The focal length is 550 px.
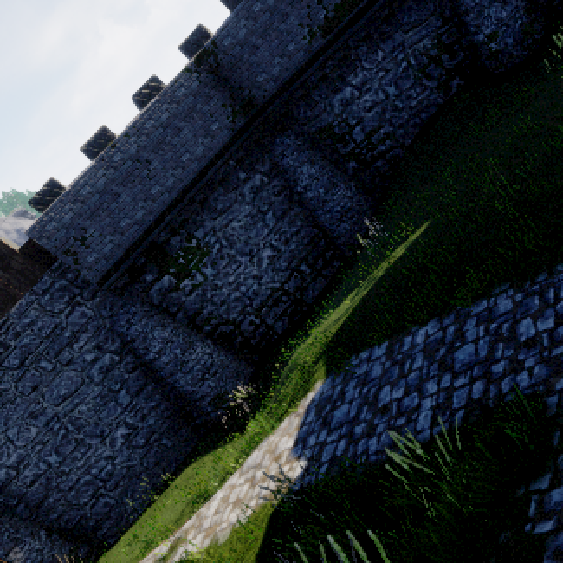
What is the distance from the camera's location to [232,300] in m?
21.7

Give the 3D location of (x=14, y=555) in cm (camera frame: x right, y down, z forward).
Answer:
(-857, 908, 1980)

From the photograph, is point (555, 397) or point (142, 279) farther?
point (142, 279)

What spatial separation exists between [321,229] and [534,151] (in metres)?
11.7

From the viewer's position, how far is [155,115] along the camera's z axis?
19.8 metres

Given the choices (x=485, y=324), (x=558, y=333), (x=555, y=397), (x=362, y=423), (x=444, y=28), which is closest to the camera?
(x=555, y=397)

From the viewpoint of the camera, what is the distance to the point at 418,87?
1862 centimetres

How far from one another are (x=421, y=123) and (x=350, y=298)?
843cm

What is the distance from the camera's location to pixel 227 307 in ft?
71.2

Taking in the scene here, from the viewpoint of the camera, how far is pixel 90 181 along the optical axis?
1963cm

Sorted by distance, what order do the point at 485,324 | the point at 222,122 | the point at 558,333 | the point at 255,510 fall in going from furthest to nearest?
the point at 222,122 > the point at 255,510 > the point at 485,324 > the point at 558,333

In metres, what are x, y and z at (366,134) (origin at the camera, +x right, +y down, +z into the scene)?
(3.21, -5.37, 20.25)

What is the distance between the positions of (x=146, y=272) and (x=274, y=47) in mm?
8886

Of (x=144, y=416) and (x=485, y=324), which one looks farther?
(x=144, y=416)

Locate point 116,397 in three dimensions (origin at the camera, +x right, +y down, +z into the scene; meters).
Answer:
(-5.69, 4.20, 21.12)

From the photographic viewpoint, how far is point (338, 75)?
19272mm

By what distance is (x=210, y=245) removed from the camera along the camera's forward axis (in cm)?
2128

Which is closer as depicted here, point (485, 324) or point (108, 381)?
point (485, 324)

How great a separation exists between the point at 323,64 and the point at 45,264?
11.4 metres

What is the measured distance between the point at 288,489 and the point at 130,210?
43.5 ft

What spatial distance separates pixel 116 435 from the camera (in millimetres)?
21277

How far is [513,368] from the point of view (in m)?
7.15

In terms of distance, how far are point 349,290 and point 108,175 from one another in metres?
9.23
